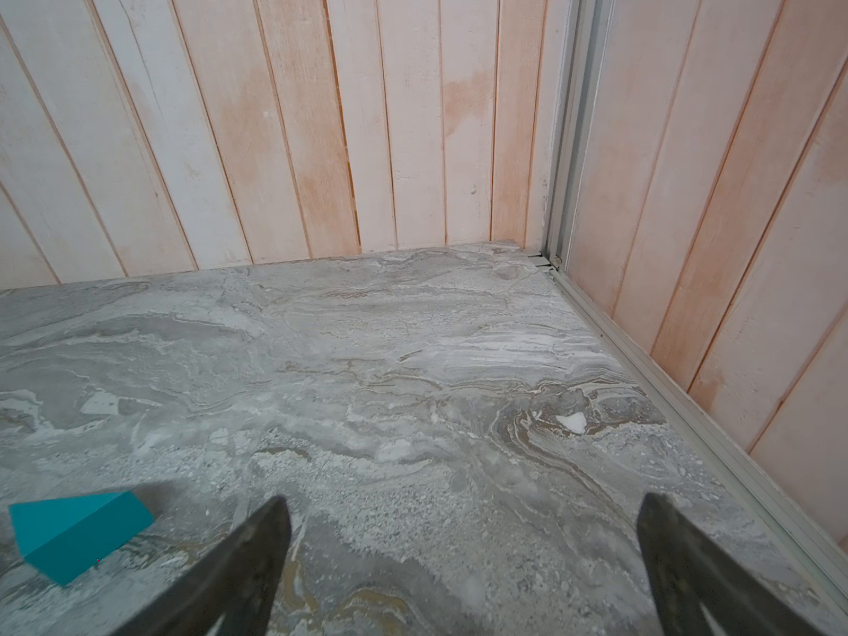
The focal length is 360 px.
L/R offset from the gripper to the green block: left: 19.6 cm
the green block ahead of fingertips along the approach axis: 4.6 cm
